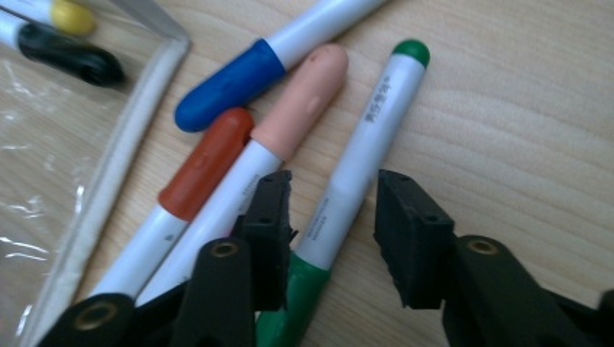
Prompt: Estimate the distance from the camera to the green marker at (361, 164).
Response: 11.1 centimetres.

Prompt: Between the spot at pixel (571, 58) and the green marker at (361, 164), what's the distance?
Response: 9.0 centimetres.

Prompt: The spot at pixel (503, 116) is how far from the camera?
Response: 11.9 centimetres.

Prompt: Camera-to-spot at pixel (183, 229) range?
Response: 11.9 centimetres.

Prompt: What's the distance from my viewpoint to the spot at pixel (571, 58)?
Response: 11.8 centimetres.

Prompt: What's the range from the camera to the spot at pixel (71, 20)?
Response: 13.6 centimetres.

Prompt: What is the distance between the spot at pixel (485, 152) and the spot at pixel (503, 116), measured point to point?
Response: 1.5 centimetres.

